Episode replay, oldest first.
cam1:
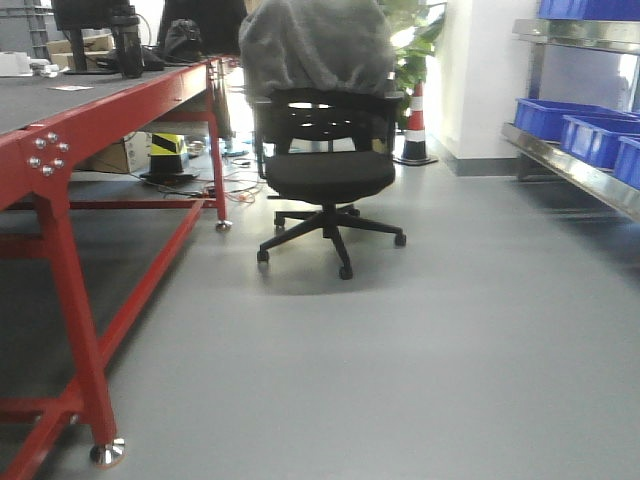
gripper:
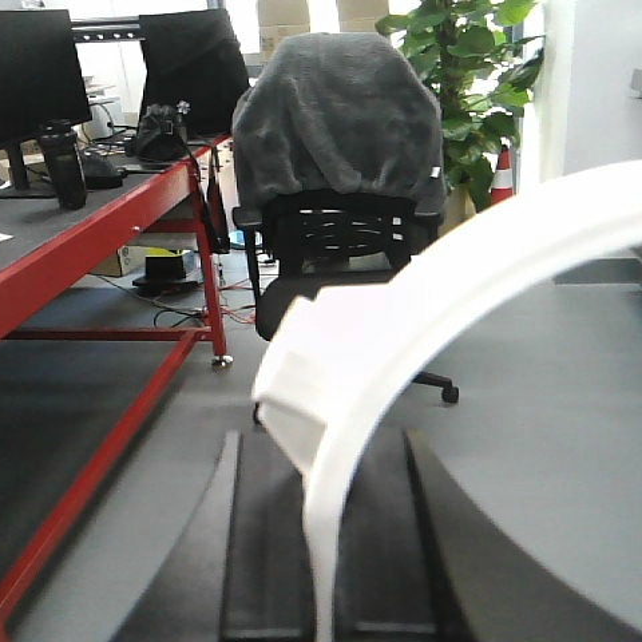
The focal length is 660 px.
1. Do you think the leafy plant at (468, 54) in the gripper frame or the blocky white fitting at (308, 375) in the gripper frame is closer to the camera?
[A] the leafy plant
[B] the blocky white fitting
B
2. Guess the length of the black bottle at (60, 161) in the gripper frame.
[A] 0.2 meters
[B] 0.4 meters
A
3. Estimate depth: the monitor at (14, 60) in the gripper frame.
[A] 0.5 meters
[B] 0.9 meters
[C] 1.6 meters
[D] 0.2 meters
C
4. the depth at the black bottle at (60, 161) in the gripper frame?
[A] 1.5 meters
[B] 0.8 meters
A
